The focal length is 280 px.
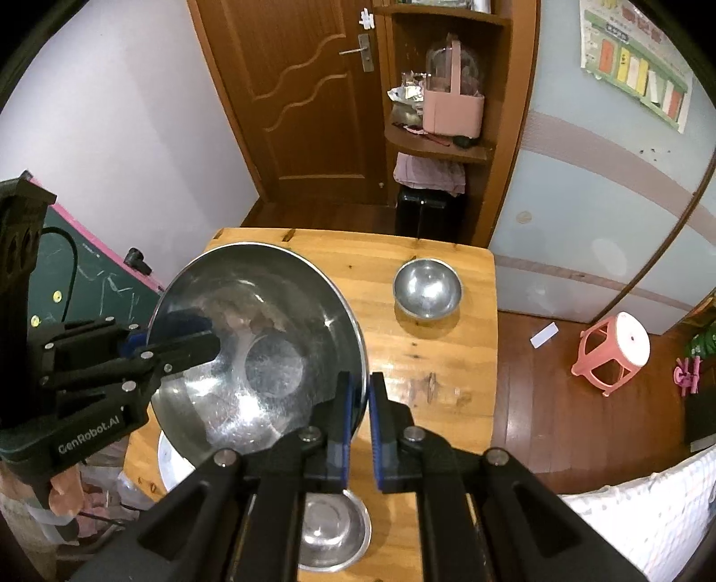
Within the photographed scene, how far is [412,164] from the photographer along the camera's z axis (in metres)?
0.94

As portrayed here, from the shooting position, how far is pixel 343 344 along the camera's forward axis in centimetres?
12.3

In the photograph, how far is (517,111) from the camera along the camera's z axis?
394mm

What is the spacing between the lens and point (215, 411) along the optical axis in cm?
13.3

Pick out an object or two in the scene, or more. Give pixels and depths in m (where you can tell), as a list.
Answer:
- large steel bowl [260, 349]: 0.148 m
- pink stool [615, 354]
- small steel bowl [428, 289]: 0.421 m
- dark chalkboard [90, 287]
- wooden table [448, 372]: 0.385 m
- flat steel dish [172, 461]: 0.327 m

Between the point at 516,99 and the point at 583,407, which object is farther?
the point at 583,407

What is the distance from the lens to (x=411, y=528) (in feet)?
0.91

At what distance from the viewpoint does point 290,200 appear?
161.1cm

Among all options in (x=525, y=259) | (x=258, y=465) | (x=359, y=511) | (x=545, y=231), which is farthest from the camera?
(x=525, y=259)

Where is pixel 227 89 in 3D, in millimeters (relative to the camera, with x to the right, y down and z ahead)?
(-671, -1108, 935)

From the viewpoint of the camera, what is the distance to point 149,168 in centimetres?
75.1

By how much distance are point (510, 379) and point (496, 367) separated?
2.440 feet

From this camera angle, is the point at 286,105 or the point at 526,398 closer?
the point at 526,398

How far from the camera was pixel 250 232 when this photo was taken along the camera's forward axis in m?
0.59

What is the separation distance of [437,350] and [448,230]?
810mm

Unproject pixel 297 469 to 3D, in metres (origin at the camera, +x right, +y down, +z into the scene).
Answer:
(-0.016, 0.042, 0.061)

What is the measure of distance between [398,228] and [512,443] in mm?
1001

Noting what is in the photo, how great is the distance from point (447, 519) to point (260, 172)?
175.7 centimetres
